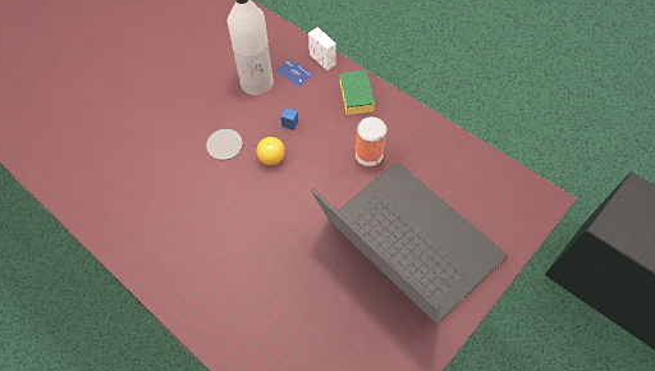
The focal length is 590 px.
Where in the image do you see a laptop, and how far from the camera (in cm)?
(416,241), 133.7 cm

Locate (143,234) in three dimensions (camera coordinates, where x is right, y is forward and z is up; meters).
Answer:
(-0.435, 1.358, -0.117)

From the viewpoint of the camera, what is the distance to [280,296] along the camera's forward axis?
128.8 cm

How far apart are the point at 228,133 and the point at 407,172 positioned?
0.455 meters

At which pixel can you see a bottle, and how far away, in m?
(250,45), 1.380 m

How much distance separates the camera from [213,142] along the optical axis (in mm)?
1474

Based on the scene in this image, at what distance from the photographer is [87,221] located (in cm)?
137.4

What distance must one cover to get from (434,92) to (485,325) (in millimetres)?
1050

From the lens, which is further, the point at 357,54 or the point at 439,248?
the point at 357,54

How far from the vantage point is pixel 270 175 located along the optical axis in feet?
4.698

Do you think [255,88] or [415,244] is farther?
[255,88]

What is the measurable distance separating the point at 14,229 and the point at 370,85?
1749 millimetres

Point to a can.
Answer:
(370, 141)

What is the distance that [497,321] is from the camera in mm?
2217

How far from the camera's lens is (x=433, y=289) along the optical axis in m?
1.284

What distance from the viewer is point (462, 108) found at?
2.665 metres

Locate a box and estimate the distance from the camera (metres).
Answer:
(321, 49), 1.531 metres

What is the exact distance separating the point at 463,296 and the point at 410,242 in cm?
15.8

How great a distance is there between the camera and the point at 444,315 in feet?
4.130

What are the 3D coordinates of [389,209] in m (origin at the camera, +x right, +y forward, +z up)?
(0.140, 1.374, -0.054)
